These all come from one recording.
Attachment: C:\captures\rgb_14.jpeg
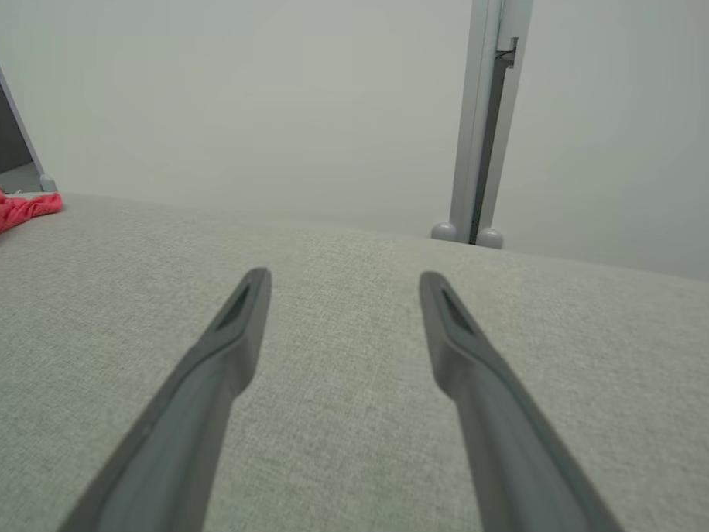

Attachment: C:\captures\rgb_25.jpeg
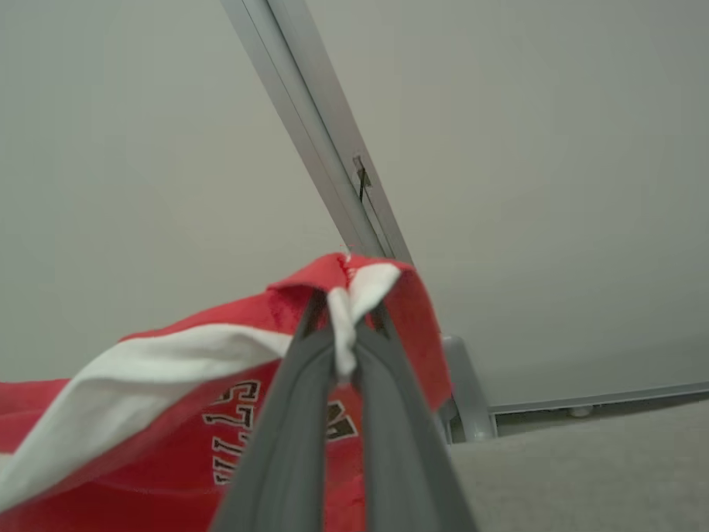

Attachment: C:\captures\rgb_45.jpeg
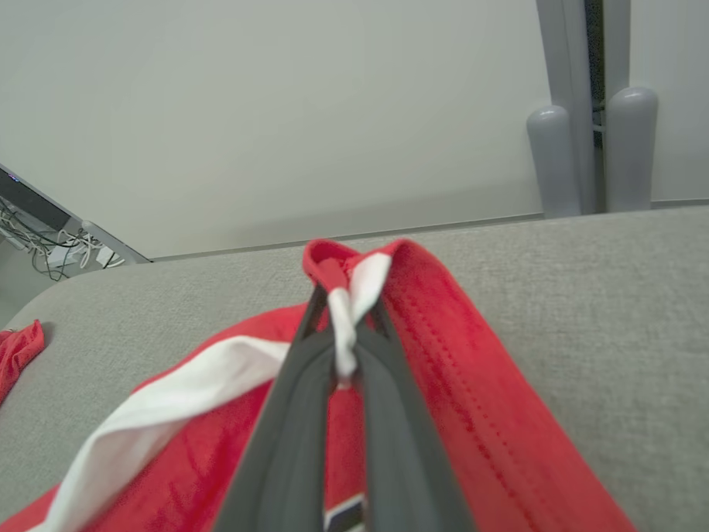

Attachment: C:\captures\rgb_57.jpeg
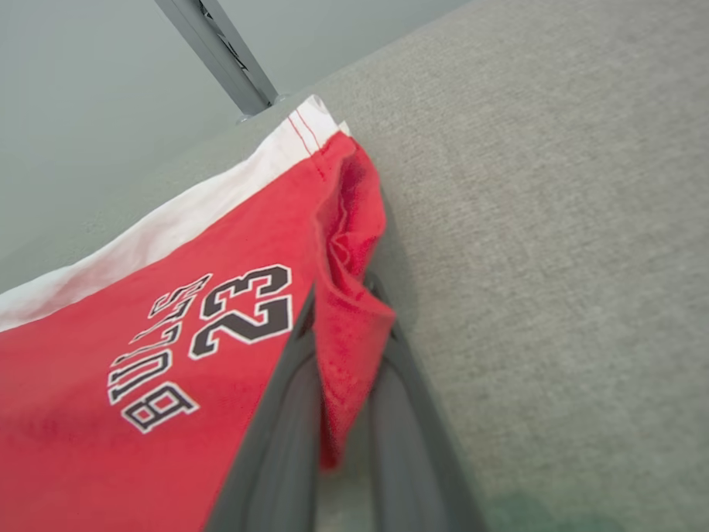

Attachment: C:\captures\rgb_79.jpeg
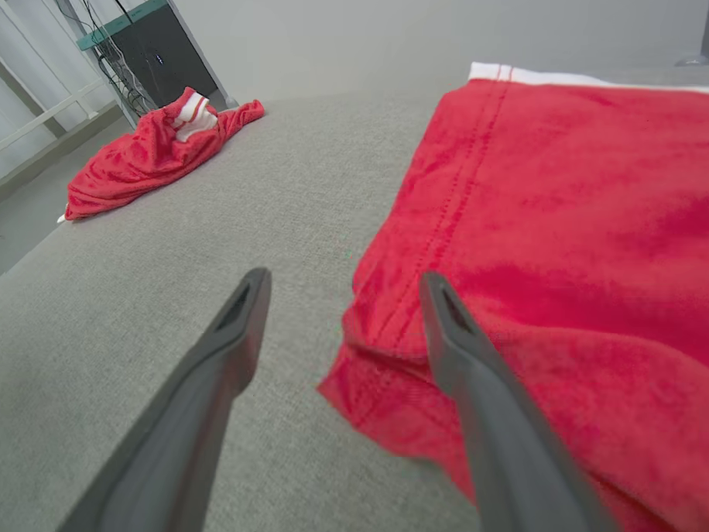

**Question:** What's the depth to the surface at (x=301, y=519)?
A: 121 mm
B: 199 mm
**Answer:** A: 121 mm

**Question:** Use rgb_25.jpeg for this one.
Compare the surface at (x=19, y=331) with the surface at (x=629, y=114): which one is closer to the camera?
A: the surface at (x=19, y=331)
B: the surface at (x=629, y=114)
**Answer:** B: the surface at (x=629, y=114)

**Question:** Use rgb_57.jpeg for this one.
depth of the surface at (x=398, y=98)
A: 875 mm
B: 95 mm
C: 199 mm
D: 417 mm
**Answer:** C: 199 mm

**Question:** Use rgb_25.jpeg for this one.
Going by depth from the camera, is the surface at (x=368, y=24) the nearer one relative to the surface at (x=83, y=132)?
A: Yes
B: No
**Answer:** A: Yes

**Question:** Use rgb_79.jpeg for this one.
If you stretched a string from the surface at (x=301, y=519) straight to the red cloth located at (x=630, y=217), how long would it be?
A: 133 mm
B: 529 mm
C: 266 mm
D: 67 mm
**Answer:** A: 133 mm

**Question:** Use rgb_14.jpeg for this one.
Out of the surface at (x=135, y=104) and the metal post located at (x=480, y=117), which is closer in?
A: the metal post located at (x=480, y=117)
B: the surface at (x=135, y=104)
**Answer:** A: the metal post located at (x=480, y=117)

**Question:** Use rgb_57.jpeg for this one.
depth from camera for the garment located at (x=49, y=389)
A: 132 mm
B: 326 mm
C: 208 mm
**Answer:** A: 132 mm

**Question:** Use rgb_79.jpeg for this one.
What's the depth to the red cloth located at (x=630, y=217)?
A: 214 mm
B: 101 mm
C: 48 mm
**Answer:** B: 101 mm

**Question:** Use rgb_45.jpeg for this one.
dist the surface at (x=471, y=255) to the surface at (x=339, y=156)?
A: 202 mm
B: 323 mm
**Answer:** B: 323 mm

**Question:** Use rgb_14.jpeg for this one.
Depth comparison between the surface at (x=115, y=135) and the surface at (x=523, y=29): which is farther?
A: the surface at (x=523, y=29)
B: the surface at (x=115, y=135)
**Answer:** B: the surface at (x=115, y=135)

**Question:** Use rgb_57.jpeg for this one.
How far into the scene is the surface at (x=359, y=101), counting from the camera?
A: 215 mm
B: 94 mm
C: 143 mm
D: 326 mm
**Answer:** A: 215 mm

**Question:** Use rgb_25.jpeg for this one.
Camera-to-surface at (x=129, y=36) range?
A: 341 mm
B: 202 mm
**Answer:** A: 341 mm

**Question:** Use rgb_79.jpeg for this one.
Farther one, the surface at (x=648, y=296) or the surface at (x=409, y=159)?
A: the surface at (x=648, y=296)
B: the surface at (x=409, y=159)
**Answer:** B: the surface at (x=409, y=159)

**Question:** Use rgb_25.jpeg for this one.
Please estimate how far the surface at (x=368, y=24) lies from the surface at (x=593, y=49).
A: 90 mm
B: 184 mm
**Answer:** B: 184 mm

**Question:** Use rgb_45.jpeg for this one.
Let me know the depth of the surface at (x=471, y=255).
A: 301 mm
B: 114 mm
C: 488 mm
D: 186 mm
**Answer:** D: 186 mm

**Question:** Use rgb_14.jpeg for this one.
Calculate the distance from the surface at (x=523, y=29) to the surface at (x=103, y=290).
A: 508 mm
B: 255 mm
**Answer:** A: 508 mm

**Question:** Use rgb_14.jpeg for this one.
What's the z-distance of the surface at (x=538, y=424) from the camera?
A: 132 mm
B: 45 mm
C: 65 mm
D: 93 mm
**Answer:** C: 65 mm

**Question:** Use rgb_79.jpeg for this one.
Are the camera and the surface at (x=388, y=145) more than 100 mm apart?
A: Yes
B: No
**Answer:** A: Yes

